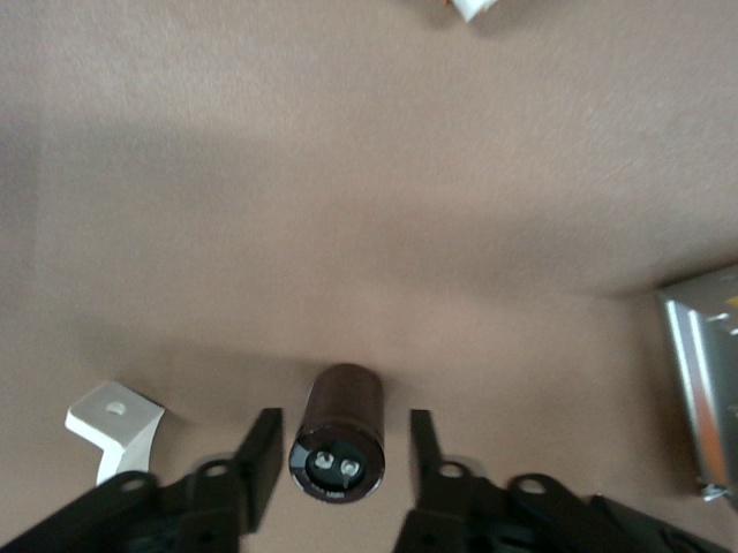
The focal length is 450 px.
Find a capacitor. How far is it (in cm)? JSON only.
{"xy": [338, 433], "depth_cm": 13.3}
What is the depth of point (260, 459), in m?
0.13
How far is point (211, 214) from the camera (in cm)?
15.7
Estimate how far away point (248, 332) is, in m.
0.17
